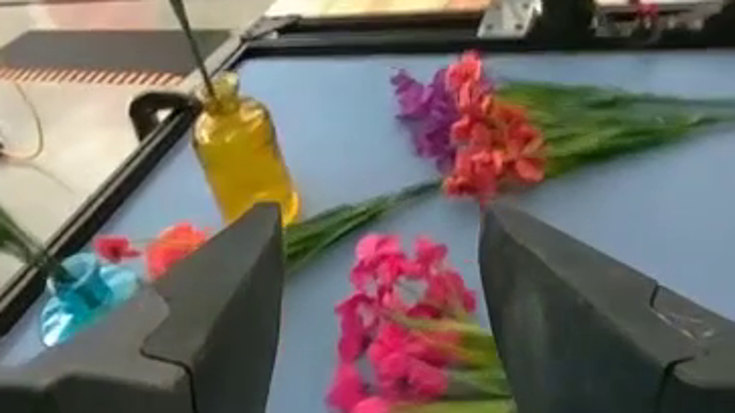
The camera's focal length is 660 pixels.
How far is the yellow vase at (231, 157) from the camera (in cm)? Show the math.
Real span ≈ 5.8 cm
Edge pixels: (203, 168), (276, 142)
Span in pixels = √((276 - 203)² + (168 - 142)²) = 77 px
Distance = focal length · real span / span in pixels = 660 · 5.8 / 77 = 49.7 cm
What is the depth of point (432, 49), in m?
0.713
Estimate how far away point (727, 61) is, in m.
0.574
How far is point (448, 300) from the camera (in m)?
0.391
